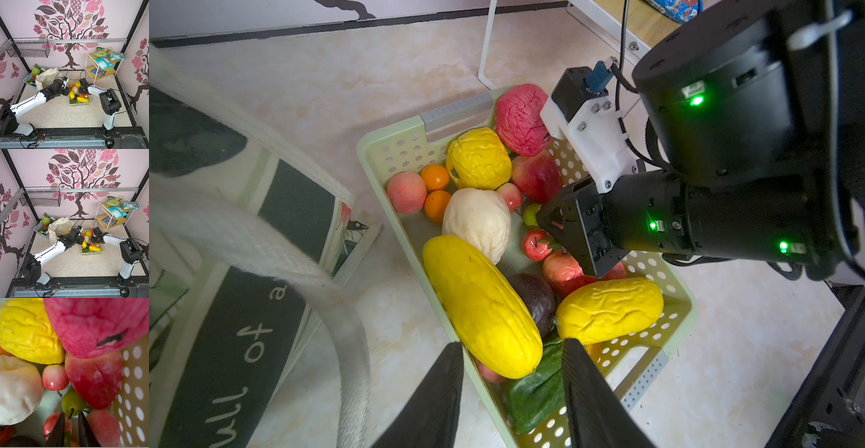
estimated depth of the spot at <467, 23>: 16.7 in
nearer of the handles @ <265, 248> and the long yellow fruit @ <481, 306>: the handles
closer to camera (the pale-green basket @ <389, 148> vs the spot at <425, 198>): the pale-green basket @ <389, 148>
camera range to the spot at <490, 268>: 8.0 in
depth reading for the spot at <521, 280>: 9.4 in
